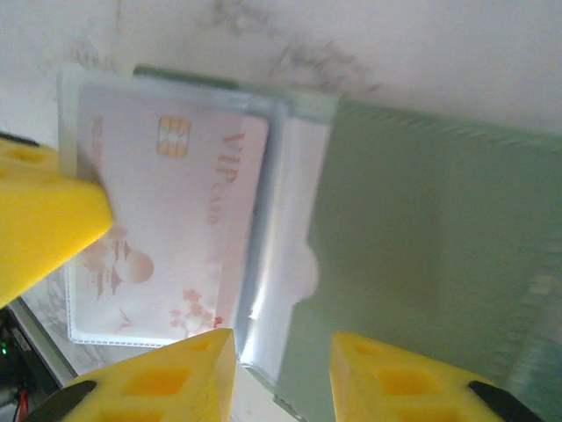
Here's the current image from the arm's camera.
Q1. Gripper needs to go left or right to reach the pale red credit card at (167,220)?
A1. Left.

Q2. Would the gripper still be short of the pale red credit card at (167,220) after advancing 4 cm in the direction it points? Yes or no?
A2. No.

